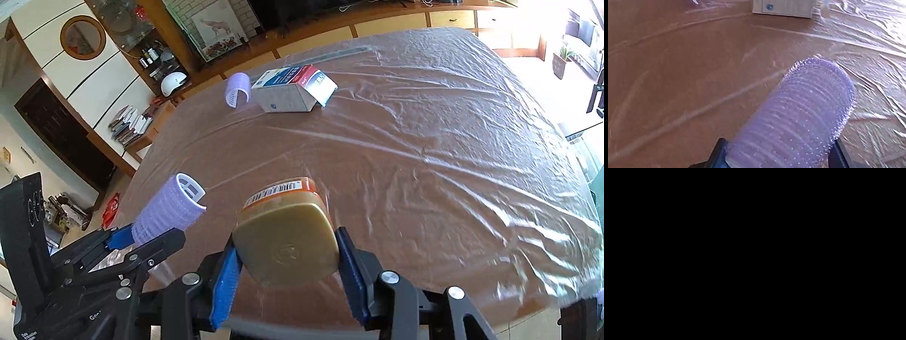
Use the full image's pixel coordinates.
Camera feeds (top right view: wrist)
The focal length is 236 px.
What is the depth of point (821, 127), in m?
0.110
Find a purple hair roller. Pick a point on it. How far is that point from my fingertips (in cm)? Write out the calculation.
Where the fingertips would meet: pixel (778, 151), depth: about 13.1 cm
Purple hair roller: pixel (794, 132), depth: about 10.5 cm
Ahead = object depth - fingertip depth = 10.5 - 13.1 = -2.6 cm
Right of the fingertips: about 0.8 cm
Down from the fingertips: about -1.5 cm
Straight-line distance = sqrt(ahead^2 + right^2 + down^2) = sqrt((-2.6)^2 + 0.8^2 + (-1.5)^2) = 3.1 cm
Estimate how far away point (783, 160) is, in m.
0.099
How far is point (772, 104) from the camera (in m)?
0.115
